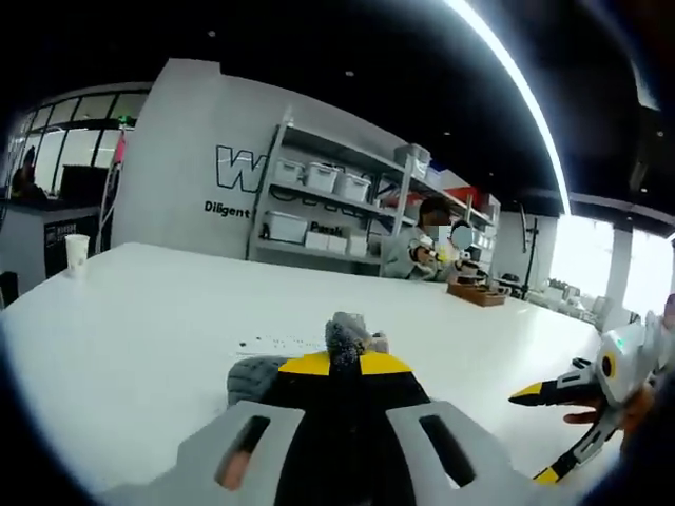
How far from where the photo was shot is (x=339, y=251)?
8.219 ft

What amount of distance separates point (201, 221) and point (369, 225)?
2.153m

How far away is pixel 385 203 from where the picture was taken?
297.6 cm

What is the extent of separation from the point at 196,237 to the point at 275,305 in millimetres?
2149

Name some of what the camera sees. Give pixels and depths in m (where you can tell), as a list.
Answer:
- paper cup (76, 254)
- seated person (422, 247)
- wooden tray (477, 295): 0.946 m

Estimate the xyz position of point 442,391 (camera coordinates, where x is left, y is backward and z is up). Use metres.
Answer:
(-0.152, -0.266, -0.210)

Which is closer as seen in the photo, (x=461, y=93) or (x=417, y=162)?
(x=461, y=93)

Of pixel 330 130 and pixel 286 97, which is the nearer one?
pixel 286 97

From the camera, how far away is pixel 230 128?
6.619 ft

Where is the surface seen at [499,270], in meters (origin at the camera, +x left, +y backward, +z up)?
(-4.194, -4.889, -0.474)

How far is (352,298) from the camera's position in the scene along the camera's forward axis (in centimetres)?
67.6

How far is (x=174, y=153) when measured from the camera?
1722 mm

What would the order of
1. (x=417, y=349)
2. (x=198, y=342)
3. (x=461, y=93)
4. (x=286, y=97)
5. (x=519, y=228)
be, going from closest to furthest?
1. (x=198, y=342)
2. (x=417, y=349)
3. (x=461, y=93)
4. (x=286, y=97)
5. (x=519, y=228)

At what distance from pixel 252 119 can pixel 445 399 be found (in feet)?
9.278

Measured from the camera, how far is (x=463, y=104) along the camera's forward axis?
6.739 feet

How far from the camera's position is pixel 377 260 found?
2542 mm

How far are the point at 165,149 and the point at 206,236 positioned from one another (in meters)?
1.127

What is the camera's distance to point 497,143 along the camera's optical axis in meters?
2.593
